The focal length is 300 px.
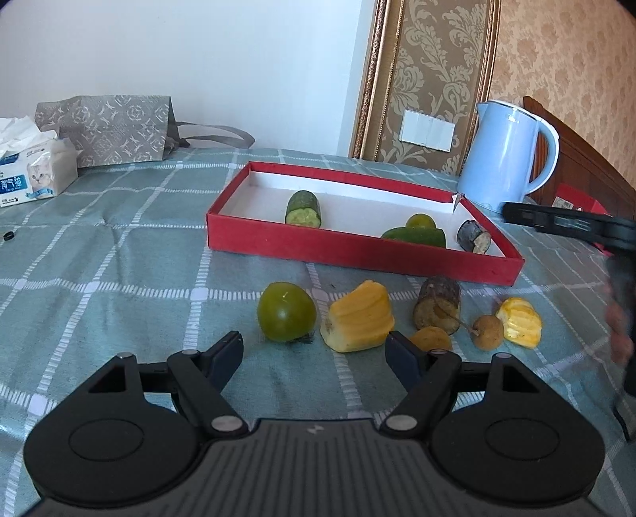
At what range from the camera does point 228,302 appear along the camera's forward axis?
198 millimetres

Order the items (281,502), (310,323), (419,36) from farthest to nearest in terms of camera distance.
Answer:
(419,36), (310,323), (281,502)

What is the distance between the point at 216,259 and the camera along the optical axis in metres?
0.237

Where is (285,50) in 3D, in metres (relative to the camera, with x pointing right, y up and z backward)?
(-0.075, 0.551, -0.618)

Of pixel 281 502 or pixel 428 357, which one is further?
pixel 428 357

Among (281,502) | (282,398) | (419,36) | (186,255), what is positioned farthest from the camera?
(419,36)

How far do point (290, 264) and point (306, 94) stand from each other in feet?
2.091

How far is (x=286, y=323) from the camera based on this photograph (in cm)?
16.3

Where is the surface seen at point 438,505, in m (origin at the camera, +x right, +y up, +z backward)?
(0.021, -0.041, -0.034)

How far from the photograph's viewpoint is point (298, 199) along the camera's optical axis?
0.282 m

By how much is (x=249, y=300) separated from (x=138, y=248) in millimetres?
121

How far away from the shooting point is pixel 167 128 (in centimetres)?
43.0

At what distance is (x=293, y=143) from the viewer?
76.6 centimetres

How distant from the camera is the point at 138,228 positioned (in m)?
0.258

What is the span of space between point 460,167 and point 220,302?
85.6cm

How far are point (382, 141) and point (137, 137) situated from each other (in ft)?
1.907

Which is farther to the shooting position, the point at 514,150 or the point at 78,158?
the point at 514,150

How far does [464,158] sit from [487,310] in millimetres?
716

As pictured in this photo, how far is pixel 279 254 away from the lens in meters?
0.248

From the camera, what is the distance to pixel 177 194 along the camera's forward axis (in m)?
0.338

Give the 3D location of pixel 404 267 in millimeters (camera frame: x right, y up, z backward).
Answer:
(79, -2, -254)

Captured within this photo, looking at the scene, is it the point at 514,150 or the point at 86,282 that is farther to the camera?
the point at 514,150

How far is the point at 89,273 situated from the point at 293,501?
237mm
